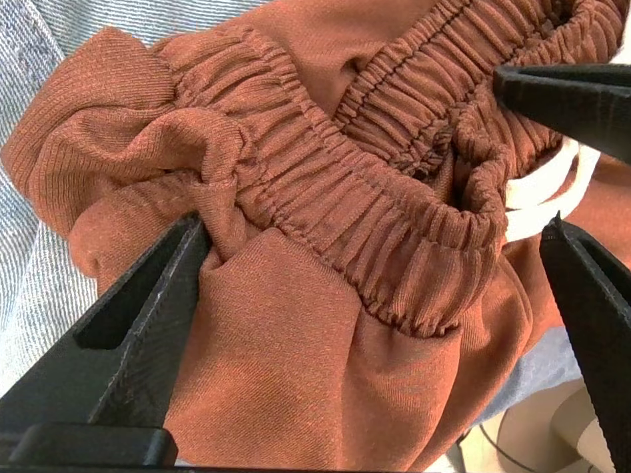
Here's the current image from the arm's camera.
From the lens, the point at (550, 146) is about 6.6 in away.
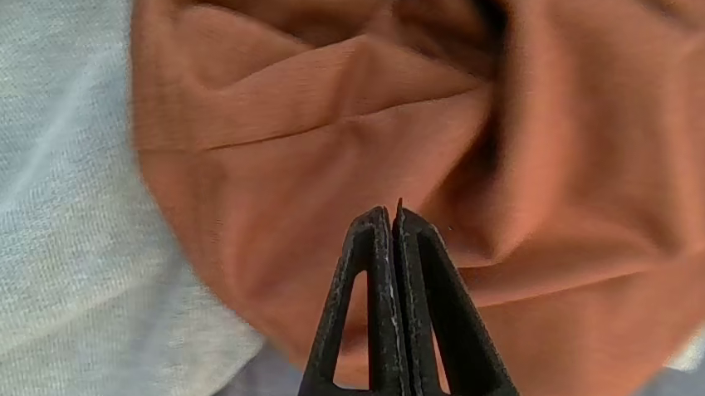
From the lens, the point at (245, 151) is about 5.8 in away.
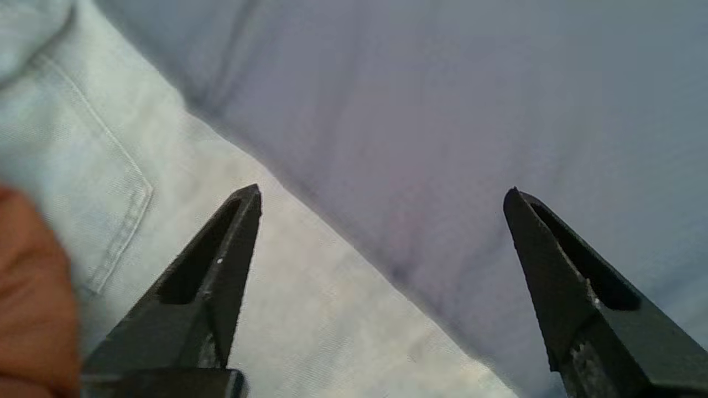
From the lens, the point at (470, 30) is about 10.1 in away.
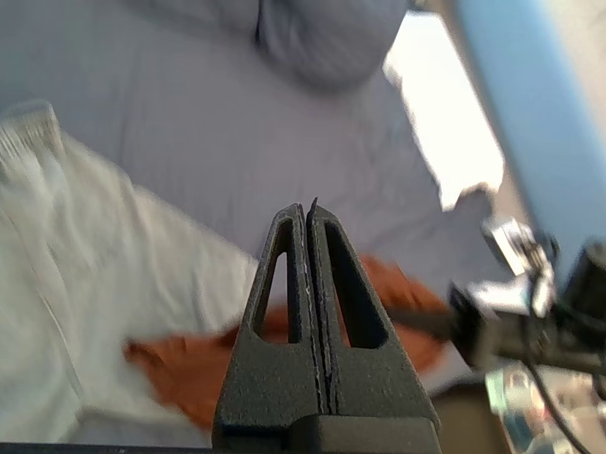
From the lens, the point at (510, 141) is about 71.7 in away.
